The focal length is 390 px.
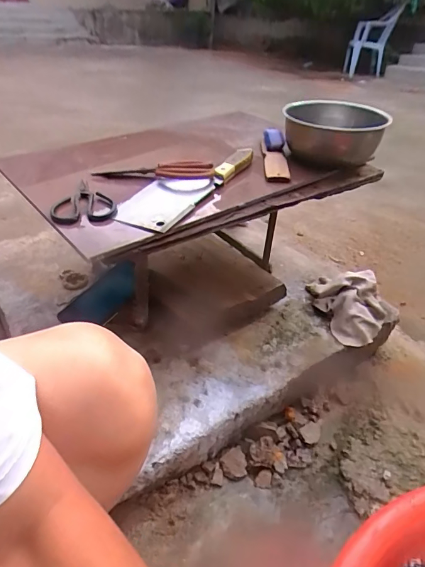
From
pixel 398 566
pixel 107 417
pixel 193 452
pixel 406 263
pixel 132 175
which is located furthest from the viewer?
pixel 406 263

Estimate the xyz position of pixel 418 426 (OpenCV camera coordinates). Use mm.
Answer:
(405, 281, 771)

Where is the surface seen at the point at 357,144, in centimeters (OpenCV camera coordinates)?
(25.5, -24.5, 68.9)

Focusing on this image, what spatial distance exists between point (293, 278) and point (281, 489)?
0.46m

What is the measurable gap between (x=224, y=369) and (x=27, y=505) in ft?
1.60

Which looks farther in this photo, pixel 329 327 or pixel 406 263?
pixel 406 263

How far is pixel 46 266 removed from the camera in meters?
0.88

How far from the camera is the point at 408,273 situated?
50.49 inches

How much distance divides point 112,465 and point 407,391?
0.77 m

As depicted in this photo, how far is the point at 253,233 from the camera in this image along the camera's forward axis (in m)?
1.11

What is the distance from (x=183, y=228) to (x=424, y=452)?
620 millimetres

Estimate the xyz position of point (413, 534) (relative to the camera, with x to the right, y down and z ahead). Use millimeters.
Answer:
(251, 314, 490)

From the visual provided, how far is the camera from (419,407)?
2.659ft

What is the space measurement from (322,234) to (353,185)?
2.369 ft

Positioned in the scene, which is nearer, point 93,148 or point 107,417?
point 107,417

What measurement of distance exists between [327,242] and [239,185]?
2.532 ft

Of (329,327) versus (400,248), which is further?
(400,248)

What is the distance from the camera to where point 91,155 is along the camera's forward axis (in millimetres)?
704

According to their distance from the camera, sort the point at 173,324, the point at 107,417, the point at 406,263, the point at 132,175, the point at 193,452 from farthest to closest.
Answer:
the point at 406,263, the point at 173,324, the point at 132,175, the point at 193,452, the point at 107,417

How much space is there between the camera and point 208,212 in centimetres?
55.2

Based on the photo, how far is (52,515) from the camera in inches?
8.09

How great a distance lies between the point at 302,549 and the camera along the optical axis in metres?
0.59

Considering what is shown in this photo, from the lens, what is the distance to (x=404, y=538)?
1.588 ft
